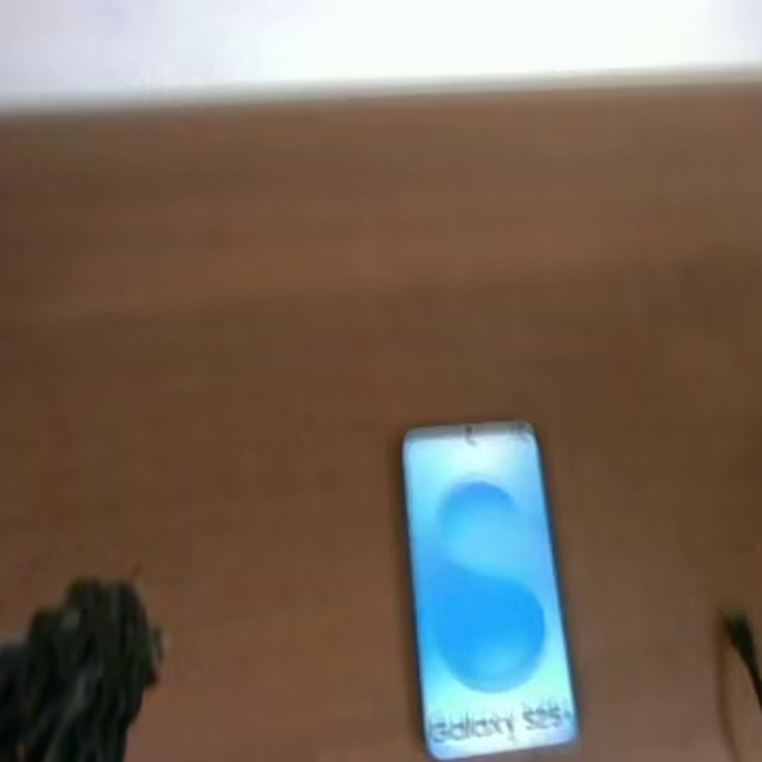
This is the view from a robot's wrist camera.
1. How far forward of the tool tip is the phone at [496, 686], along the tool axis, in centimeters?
16.4
